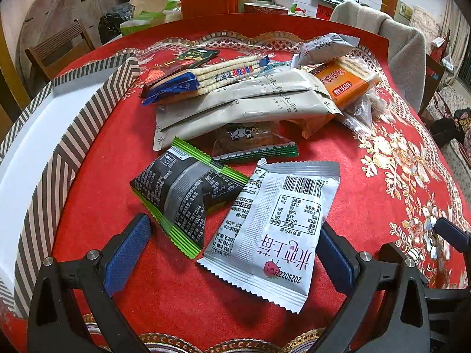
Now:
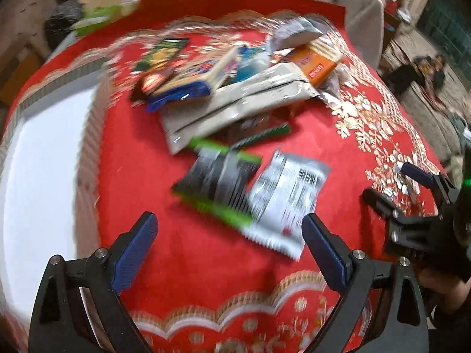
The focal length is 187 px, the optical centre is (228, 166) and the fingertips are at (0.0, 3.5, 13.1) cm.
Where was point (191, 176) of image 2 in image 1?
[147, 174]
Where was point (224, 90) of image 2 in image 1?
[220, 90]
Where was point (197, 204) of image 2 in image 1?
[149, 210]
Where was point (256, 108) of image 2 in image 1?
[252, 113]
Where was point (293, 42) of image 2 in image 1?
[319, 56]
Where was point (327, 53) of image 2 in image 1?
[358, 71]
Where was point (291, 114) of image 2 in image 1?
[304, 134]
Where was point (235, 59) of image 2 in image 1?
[250, 67]
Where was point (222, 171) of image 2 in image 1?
[179, 175]
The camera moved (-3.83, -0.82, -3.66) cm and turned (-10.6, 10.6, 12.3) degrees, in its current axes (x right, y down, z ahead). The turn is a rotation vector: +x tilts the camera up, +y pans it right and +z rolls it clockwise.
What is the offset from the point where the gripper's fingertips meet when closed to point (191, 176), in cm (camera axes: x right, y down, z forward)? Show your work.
Same point in image 1: (147, 174)
Lens distortion: small
Without the rotation = (147, 174) rotated by (10.6, -10.6, -12.3) degrees = (102, 161)
Disparity in x = 102 - 191 = -89 px
Pixels from centre = 102 - 228 = -126 px
Depth = (focal length × move right - pixels from centre × move ahead) / disparity = (187 × (-3.83) - (-126) × (-3.66)) / (-89) = (-716.21 - 461.16) / (-89) = -1177.37 / (-89) = 13.2 cm
Right of the camera = (x - centre x) × depth / focal length = (191 - 228) × 13.2 / 187 = -2.6 cm
Down from the camera = (y - centre y) × depth / focal length = (176 - 166) × 13.2 / 187 = 0.7 cm
From the fingertips = (right, down, depth) - fingertips = (-2.6, 0.7, 13.2) - (0.0, 3.5, 13.1) = (-2.6, -2.8, 0.1) cm
Between the fingers? no
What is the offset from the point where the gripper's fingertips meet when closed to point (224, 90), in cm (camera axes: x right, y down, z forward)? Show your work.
Same point in image 1: (220, 90)
Lens distortion: small
Without the rotation = (220, 90) rotated by (10.6, -10.6, -12.3) degrees = (160, 50)
Disparity in x = 160 - 224 = -64 px
Pixels from centre = 160 - 228 = -68 px
Depth = (focal length × move right - pixels from centre × move ahead) / disparity = (187 × (-3.83) - (-68) × (-3.66)) / (-64) = (-716.21 - 248.88) / (-64) = -965.09 / (-64) = 15.1 cm
Right of the camera ≈ -0.4 cm
Down from the camera ≈ -6.5 cm
From the fingertips = (right, down, depth) - fingertips = (-0.4, -6.5, 15.1) - (0.0, 3.5, 13.1) = (-0.4, -10.0, 2.0) cm
Between the fingers? no
